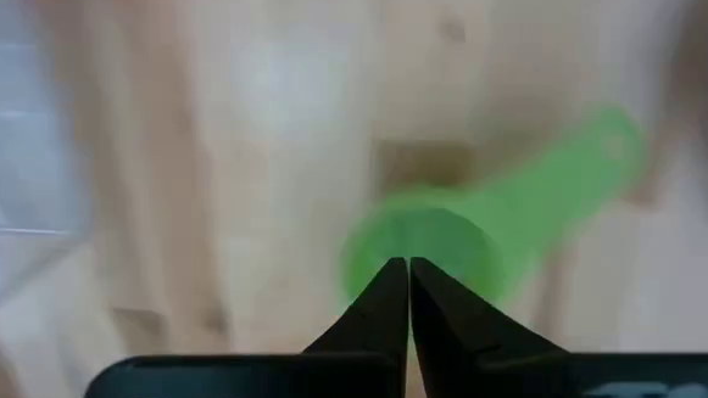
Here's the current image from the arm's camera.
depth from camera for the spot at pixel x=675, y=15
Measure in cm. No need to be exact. The spot at pixel x=675, y=15 sits about 15 centimetres away.
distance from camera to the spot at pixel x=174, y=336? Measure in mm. Its depth is about 257 millimetres.
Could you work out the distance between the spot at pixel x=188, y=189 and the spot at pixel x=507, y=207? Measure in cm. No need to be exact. It comes to 17 centimetres.
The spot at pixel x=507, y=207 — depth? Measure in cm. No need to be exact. 19 centimetres or so.
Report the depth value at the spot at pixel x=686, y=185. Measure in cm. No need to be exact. Around 17 centimetres.
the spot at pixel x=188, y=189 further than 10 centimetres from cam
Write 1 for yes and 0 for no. 1
